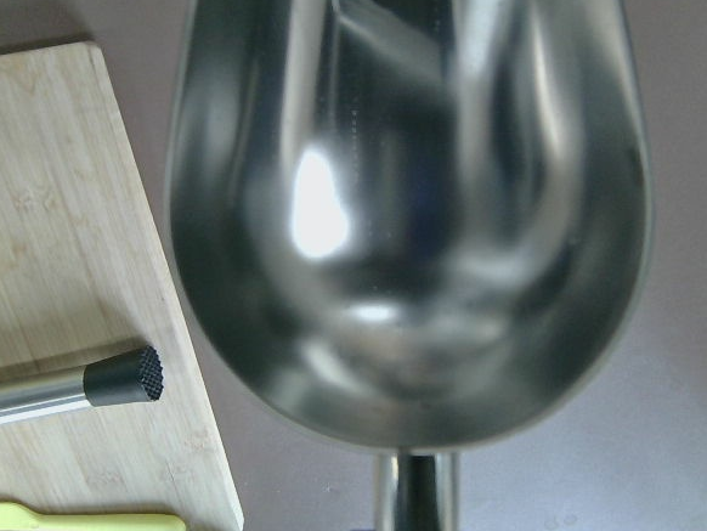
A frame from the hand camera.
1. Need depth of the point at [377, 481] from the camera.
133 mm
2. Is the point at [10, 145] farther from the camera than the point at [604, 289], or is it the other way around?
The point at [10, 145]
3. Check which of the point at [649, 69] and the point at [595, 436] is farther from the camera.
The point at [595, 436]
4. Who's closer to the camera, the point at [318, 348] or the point at [650, 500]?
The point at [318, 348]
5. If you stretched a string from the point at [649, 69] straight to the point at [604, 289], how long would it be?
204 mm
6. Estimate the distance that separates the point at [10, 145] and the point at [595, 436].
426 mm
